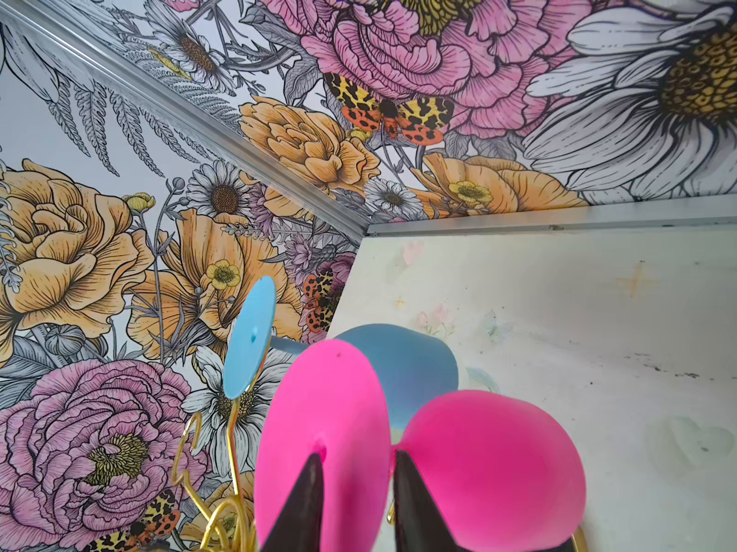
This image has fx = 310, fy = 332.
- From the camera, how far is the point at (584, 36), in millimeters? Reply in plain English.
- Seen from the camera, the point at (584, 36) lies at a depth of 234 millimeters.
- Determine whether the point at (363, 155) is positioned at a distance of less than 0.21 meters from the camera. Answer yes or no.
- no
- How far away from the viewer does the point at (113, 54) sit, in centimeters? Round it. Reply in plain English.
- The camera is separated from the point at (113, 54) by 49 centimeters.
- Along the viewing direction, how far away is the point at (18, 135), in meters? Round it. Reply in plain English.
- From the lens, the point at (18, 135) is about 0.45 meters away.
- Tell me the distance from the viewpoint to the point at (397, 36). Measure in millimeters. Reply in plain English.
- From the viewpoint of this photo, the point at (397, 36) is 291 millimeters away.
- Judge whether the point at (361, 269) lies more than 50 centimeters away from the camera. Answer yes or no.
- yes
